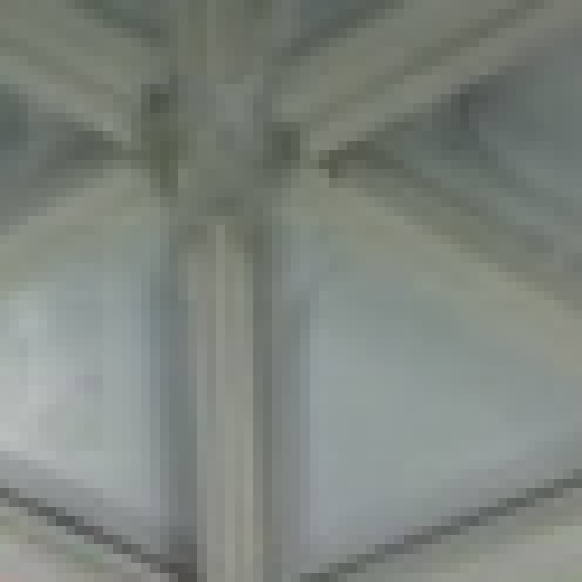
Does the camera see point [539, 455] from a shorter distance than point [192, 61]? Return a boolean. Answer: False
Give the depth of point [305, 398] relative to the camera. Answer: 7.7 inches.
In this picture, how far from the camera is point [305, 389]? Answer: 7.7 inches.
